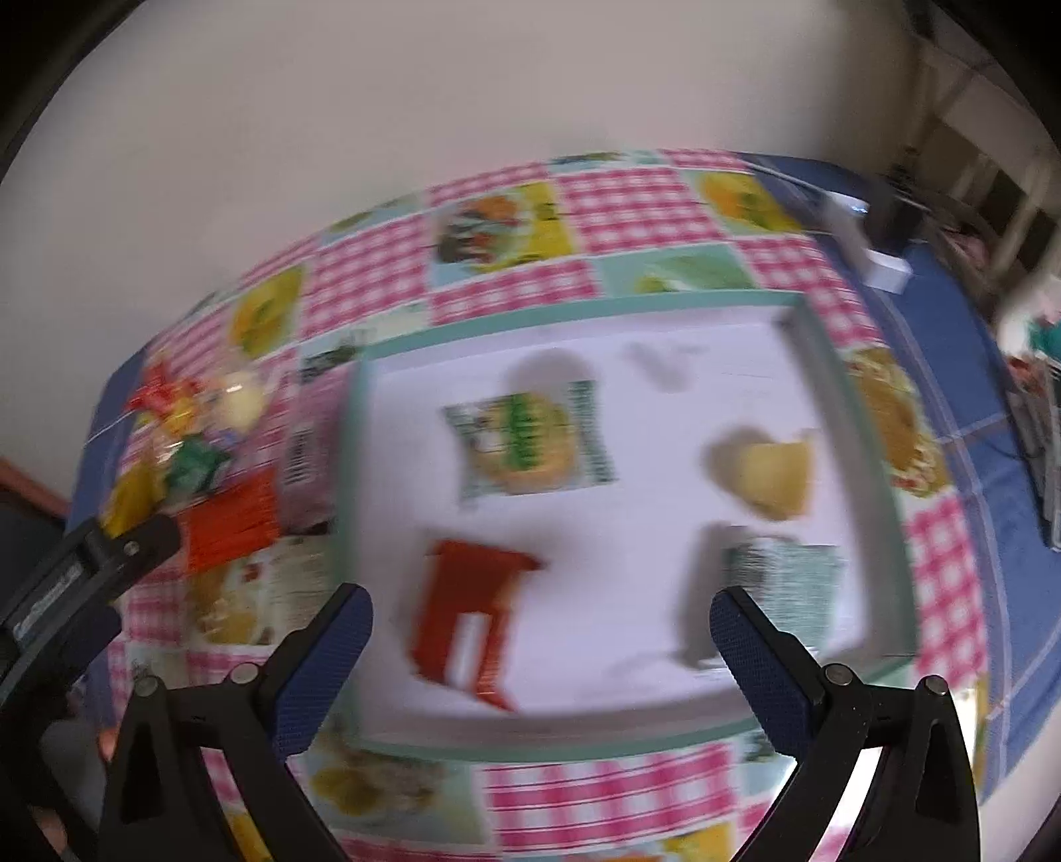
### how wide the green packet near [524, 441] is? Answer in cm.
6.8 cm.

### What's the depth of the green packet near [524, 441] in this frame? Answer in cm.
20.0 cm.

